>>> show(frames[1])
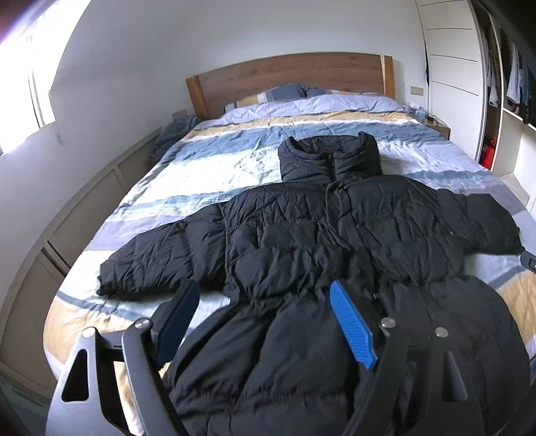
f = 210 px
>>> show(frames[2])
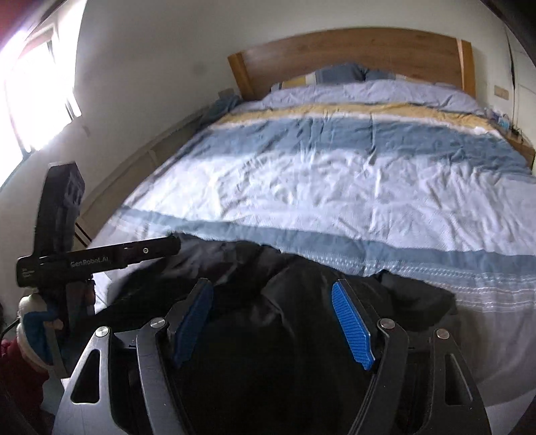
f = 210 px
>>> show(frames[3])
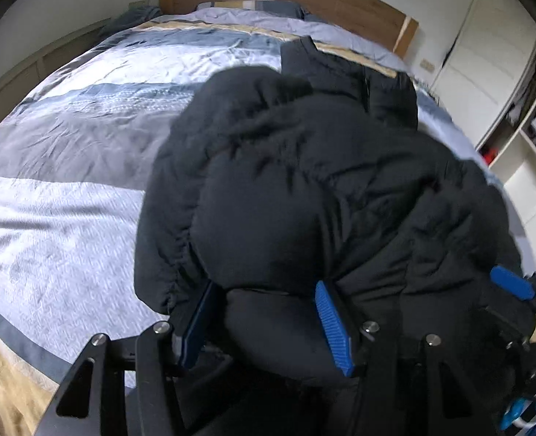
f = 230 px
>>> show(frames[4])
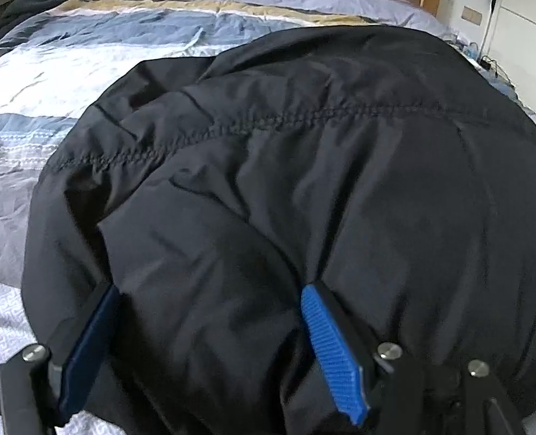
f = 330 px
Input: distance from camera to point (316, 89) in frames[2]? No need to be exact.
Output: 1013 mm
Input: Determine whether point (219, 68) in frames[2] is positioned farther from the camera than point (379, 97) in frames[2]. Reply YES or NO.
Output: YES
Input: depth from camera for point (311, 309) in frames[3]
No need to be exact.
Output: 102 mm
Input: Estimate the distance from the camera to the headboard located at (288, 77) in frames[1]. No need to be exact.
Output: 1405 mm
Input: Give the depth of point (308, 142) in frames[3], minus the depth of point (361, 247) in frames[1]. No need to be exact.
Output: -219 mm
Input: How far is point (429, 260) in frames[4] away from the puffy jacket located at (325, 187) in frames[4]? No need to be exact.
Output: 55 mm
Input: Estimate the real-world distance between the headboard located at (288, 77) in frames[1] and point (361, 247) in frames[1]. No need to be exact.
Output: 1677 mm
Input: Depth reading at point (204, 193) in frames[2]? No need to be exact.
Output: 577 mm
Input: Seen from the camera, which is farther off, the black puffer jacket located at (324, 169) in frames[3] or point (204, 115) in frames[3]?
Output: point (204, 115) in frames[3]
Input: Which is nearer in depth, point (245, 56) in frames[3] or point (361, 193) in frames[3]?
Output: point (361, 193) in frames[3]
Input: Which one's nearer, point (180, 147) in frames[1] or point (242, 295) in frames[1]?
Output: point (242, 295) in frames[1]
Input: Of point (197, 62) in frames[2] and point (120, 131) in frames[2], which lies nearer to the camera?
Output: point (120, 131) in frames[2]
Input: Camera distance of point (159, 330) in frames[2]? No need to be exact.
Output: 64 mm
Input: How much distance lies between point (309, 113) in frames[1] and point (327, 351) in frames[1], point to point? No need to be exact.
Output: 1434 mm
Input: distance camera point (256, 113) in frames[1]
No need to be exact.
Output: 1331 mm
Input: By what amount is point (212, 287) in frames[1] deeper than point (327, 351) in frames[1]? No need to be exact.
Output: 162 mm
